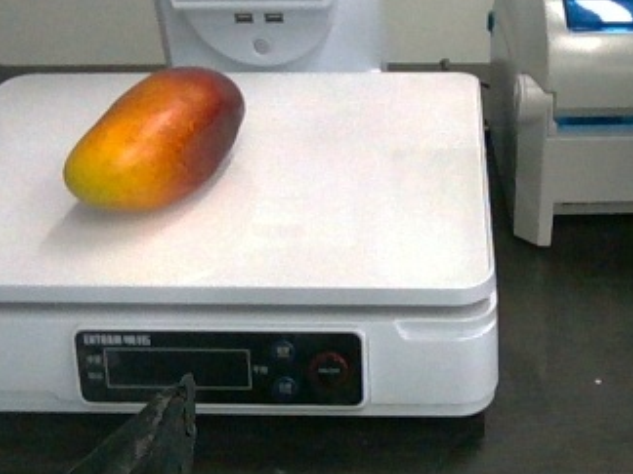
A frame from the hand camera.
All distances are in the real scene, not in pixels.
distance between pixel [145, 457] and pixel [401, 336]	10.8 in
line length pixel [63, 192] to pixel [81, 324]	4.0 in
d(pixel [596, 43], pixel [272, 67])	11.7 in
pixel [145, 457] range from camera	3.6 in
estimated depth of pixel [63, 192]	17.7 in
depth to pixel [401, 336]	14.1 in
